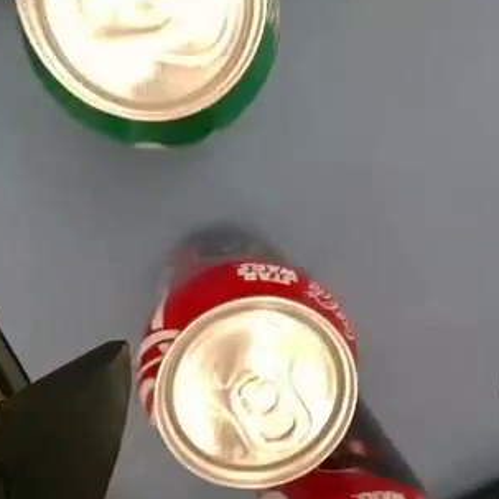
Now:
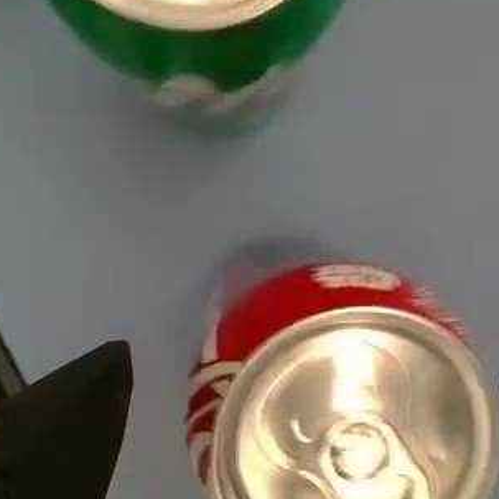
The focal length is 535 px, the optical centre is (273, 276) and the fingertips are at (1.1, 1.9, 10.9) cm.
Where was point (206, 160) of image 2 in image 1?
[162, 167]
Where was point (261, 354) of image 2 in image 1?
[193, 326]
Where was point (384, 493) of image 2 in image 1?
[276, 425]
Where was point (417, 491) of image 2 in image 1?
[299, 424]
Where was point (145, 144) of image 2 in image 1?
[111, 152]
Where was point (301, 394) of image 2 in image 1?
[220, 355]
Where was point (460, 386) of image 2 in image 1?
[328, 351]
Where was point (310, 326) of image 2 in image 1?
[229, 308]
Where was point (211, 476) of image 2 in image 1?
[154, 410]
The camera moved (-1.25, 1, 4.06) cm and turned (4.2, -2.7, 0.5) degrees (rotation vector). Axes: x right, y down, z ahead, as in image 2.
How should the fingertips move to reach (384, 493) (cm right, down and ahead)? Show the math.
Same point in image 1: (276, 425)
Lens distortion: small
Without the rotation = (276, 425) rotated by (-4.2, 2.7, -0.5) degrees = (303, 468)
Parallax in x = 303 - 384 = -81 px
Pixels from centre = 303 - 273 = 30 px
Depth = (focal length * move right - pixels from centre * move ahead) / parallax = (535 * (-1.25) - 30 * 4.06) / (-81) = (-668.75 - 121.8) / (-81) = -790.55 / (-81) = 9.8 cm
Right of the camera = (x - centre x) * depth / focal length = (384 - 273) * 9.8 / 535 = 2.0 cm
Down from the camera = (y - centre y) * depth / focal length = (493 - 276) * 9.8 / 535 = 4.0 cm
Offset = (right, down, depth) - fingertips = (2.0, 4.0, 9.8) - (1.1, 1.9, 10.9) = (0.9, 2.1, -1.1) cm
Would closing now pinch that exact spot? maybe
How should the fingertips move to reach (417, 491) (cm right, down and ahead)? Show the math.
Same point in image 1: (299, 424)
Lens distortion: small
Without the rotation = (299, 424) rotated by (-4.2, 2.7, -0.5) degrees = (327, 467)
Parallax in x = 327 - 417 = -90 px
Pixels from centre = 327 - 273 = 54 px
Depth = (focal length * move right - pixels from centre * move ahead) / parallax = (535 * (-1.25) - 54 * 4.06) / (-90) = (-668.75 - 219.24) / (-90) = -887.99 / (-90) = 9.9 cm
Right of the camera = (x - centre x) * depth / focal length = (417 - 273) * 9.9 / 535 = 2.7 cm
Down from the camera = (y - centre y) * depth / focal length = (491 - 276) * 9.9 / 535 = 4.0 cm
Offset = (right, down, depth) - fingertips = (2.7, 4.0, 9.9) - (1.1, 1.9, 10.9) = (1.6, 2.1, -1.0) cm
Would closing now pinch that exact spot? maybe
